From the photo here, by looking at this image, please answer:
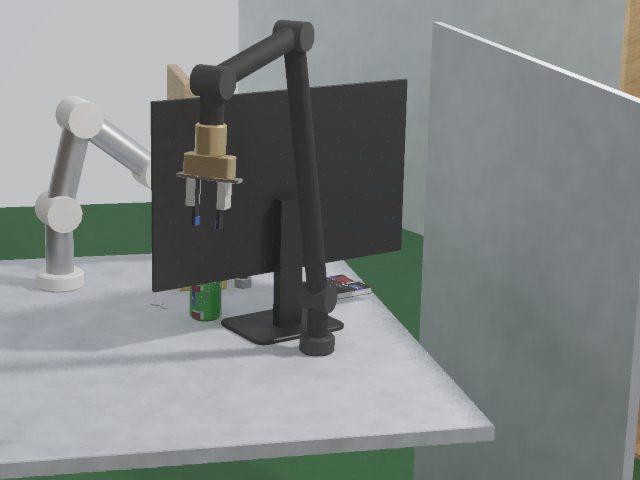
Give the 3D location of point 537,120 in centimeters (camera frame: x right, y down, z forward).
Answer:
(44.2, -24.3, 293.3)

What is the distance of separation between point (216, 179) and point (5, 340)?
0.735 m

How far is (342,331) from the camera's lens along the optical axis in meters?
3.003

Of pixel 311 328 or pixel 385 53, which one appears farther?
pixel 385 53

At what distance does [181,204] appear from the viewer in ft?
9.224

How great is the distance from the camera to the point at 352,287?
10.678 ft

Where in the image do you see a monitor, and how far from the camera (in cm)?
[269,195], 292.5 cm

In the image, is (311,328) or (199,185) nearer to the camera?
(199,185)

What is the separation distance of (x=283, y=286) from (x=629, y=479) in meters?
0.800

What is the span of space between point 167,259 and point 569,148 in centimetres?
80.9

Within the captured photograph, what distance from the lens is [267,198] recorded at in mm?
2924

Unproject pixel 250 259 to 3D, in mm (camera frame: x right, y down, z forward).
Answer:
(-141, 40, 2935)

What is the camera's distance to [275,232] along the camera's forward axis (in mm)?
2947

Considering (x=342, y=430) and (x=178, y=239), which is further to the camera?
(x=178, y=239)

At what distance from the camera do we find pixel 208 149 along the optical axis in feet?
7.856

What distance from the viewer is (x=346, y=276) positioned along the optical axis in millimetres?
3336

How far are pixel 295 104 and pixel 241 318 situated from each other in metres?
0.579

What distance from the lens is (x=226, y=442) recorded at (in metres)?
2.435
